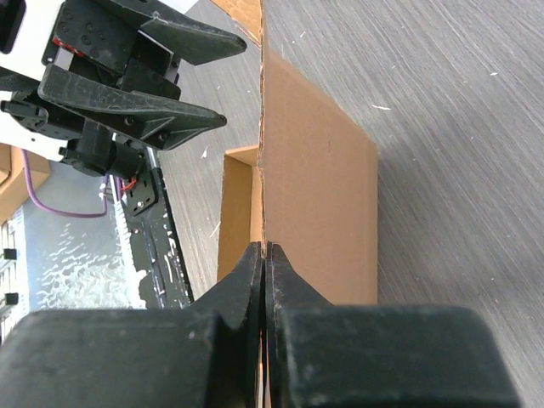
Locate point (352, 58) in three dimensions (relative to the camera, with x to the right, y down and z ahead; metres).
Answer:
(0.118, -0.208, 0.461)

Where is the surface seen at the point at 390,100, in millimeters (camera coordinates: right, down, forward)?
(157, -136, 423)

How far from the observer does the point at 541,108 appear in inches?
13.41

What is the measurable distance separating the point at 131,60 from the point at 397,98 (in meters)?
0.315

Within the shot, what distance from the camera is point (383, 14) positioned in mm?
449

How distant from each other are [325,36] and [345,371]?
53.7 centimetres

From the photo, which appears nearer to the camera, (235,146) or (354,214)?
(354,214)

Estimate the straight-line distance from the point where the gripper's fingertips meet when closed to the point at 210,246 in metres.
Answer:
0.391

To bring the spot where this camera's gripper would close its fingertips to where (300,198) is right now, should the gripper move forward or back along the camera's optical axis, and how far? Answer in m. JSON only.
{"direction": "forward", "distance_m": 0.047}

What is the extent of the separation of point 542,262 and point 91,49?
43.4 cm

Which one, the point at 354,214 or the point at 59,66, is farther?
the point at 354,214

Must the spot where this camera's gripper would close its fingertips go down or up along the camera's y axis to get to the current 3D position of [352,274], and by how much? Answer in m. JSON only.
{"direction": "down", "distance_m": 0.038}

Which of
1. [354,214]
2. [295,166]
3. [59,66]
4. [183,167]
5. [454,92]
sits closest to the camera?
[295,166]

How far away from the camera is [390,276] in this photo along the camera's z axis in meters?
0.385

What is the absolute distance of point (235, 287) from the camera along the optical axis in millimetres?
93

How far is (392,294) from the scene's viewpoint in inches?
15.00

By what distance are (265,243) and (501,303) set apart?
1.018 feet

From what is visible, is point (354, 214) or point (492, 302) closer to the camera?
point (354, 214)

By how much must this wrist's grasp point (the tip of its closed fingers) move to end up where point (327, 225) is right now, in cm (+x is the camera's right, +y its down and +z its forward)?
(4.4, -0.5, 8.4)

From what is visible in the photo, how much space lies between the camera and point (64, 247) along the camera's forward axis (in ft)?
2.389

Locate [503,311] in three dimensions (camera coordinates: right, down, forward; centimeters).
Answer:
(23.4, 10.2, 32.6)

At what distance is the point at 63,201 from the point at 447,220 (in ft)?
2.571

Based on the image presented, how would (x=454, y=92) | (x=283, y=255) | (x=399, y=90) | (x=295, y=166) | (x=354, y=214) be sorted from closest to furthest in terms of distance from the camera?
(x=283, y=255), (x=295, y=166), (x=354, y=214), (x=454, y=92), (x=399, y=90)

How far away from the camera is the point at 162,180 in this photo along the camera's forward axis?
0.615m

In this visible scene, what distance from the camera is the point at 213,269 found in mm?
515

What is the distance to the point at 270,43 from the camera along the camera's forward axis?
21.29 inches

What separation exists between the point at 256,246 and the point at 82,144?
487 mm
